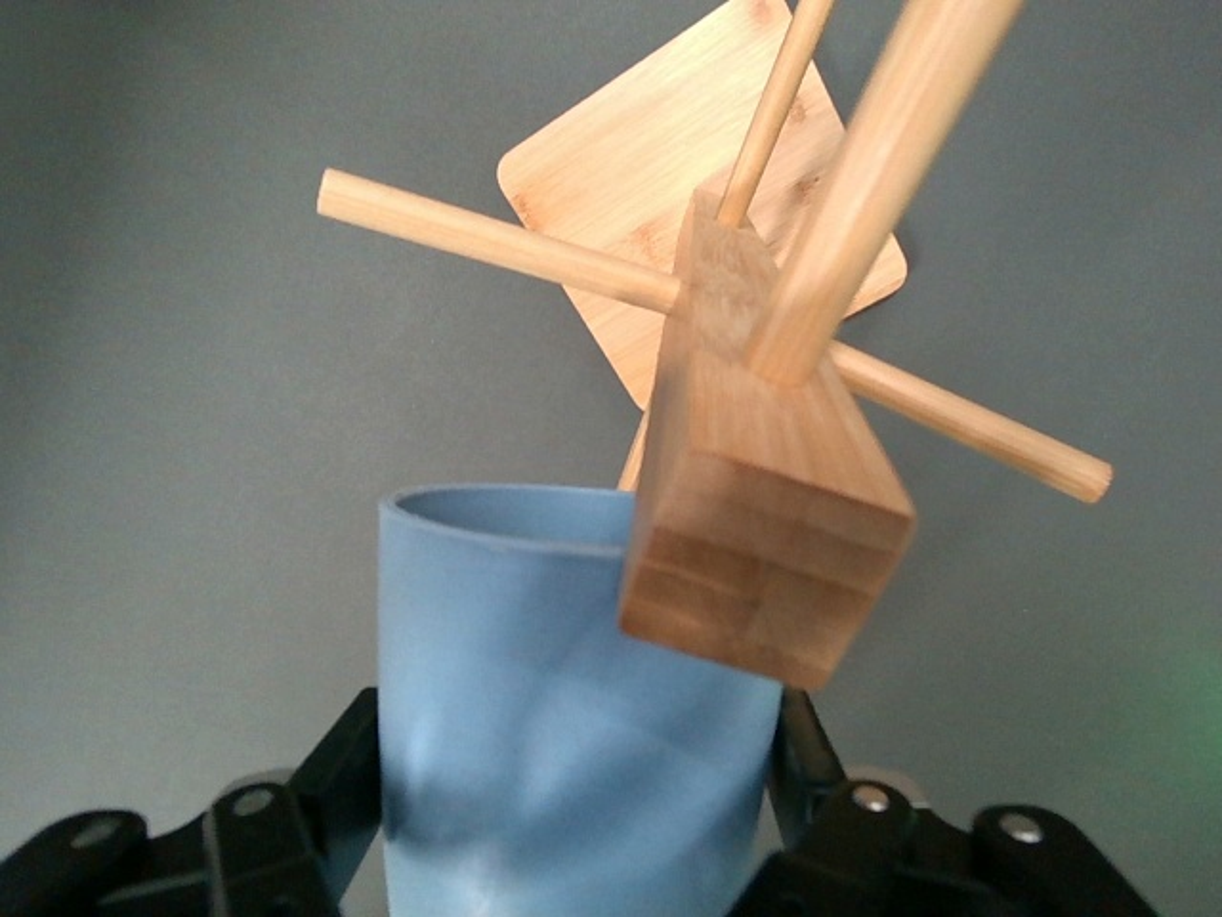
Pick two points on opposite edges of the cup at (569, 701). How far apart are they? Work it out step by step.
Actual size ≈ 6.7 cm
Opposite edges: (380, 701), (778, 701)
Size in pixels = 778 − 380 = 398 px
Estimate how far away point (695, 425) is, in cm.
7.7
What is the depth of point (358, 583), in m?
0.507
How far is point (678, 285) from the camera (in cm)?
18.0
